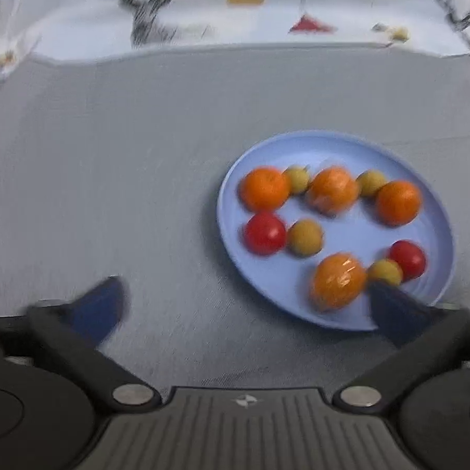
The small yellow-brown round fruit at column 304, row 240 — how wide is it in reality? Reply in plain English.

I'd estimate 27 millimeters.

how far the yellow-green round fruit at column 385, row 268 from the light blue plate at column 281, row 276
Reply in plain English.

I get 77 millimeters.

